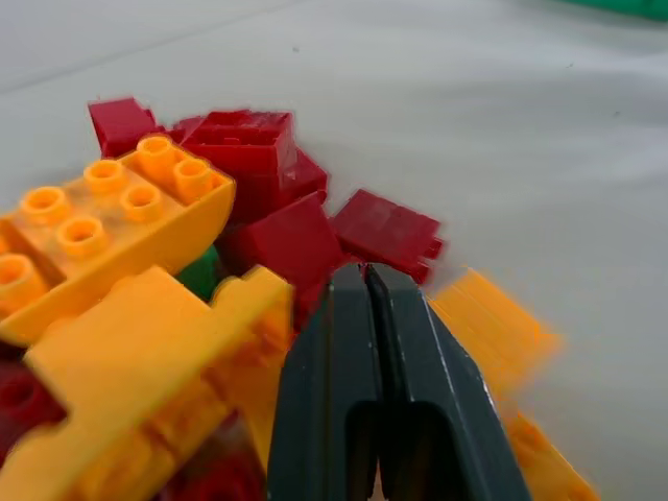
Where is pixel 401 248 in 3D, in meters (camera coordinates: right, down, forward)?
(0.024, -0.001, 0.149)

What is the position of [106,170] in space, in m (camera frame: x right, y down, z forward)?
(-0.066, -0.023, 0.118)

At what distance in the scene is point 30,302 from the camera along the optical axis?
9.1cm

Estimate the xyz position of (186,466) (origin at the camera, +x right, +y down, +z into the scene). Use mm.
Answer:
(-33, 48, 92)

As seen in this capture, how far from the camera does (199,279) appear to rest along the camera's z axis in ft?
0.412

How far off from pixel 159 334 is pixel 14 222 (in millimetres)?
51

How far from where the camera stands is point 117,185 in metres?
0.113

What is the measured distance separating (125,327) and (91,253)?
2.2cm

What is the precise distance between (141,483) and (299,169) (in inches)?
5.04

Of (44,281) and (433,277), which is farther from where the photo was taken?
(433,277)

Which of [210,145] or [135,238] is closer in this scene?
[135,238]

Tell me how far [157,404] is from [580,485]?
10.1 cm

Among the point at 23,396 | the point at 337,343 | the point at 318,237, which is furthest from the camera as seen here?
the point at 318,237

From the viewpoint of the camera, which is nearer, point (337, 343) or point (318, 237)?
point (337, 343)

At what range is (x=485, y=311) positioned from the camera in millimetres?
118

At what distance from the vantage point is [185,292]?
94 mm

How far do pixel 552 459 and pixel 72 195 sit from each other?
0.144 metres

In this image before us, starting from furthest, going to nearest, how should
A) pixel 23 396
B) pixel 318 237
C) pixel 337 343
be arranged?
1. pixel 318 237
2. pixel 23 396
3. pixel 337 343

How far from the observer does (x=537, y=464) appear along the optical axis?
102mm

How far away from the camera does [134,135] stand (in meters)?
0.157

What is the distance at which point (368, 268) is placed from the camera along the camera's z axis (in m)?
0.095

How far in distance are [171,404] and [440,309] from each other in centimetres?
7.4

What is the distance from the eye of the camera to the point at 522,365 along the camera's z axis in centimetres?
10.5
